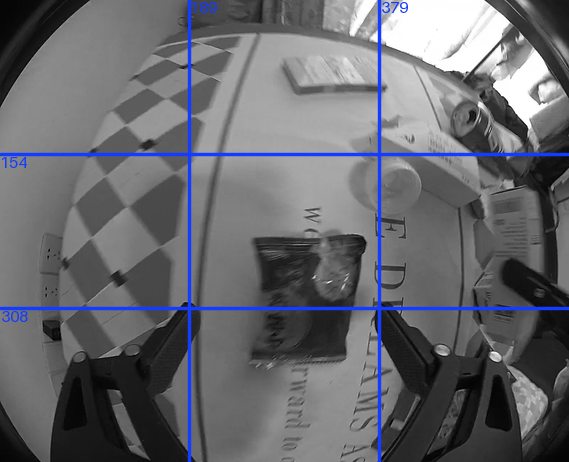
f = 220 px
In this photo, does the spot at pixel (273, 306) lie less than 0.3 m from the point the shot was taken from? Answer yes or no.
Yes
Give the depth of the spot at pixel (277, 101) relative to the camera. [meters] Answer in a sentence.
The depth is 0.155 m.
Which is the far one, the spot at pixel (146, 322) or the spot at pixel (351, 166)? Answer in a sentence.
The spot at pixel (351, 166) is the more distant one.
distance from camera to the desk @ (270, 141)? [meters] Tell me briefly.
Roughly 0.147 m.
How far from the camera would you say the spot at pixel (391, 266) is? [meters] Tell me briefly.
Looks like 0.138 m.
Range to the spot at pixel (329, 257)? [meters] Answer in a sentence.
Its depth is about 0.117 m.
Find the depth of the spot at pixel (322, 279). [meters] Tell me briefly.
Roughly 0.116 m from the viewpoint.
